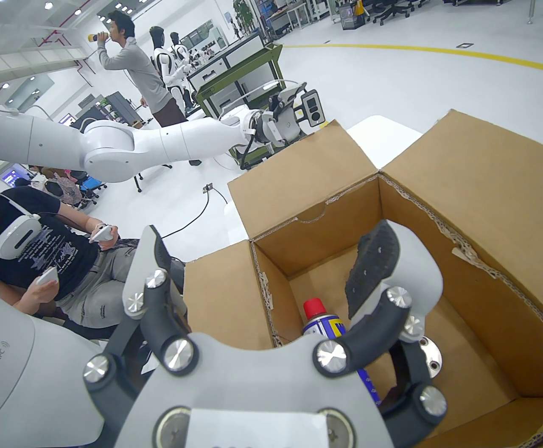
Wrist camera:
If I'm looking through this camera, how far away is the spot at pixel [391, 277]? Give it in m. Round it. 0.07 m.
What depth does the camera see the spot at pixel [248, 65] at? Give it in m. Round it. 1.48 m.
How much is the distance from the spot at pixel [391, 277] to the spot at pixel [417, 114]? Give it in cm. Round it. 210 cm.
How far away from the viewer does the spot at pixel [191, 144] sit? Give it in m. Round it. 0.43 m.
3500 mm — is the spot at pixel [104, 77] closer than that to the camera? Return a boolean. False
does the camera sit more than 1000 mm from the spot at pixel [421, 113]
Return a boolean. True
